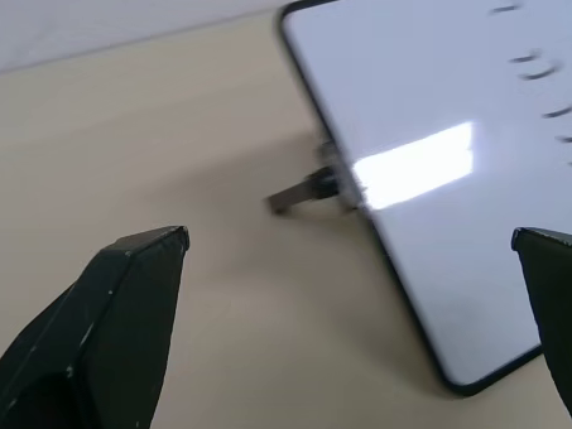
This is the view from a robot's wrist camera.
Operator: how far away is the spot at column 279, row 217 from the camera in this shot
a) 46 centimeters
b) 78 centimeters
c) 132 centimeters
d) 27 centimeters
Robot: d)
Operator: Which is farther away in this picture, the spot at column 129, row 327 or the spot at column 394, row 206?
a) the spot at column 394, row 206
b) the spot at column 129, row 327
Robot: a)
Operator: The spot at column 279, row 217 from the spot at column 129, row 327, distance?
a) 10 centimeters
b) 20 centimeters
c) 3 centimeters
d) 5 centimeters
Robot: b)
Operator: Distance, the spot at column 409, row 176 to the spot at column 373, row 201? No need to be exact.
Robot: 2 centimeters
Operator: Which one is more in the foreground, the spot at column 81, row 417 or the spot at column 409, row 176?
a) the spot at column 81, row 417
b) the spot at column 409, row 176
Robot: a)
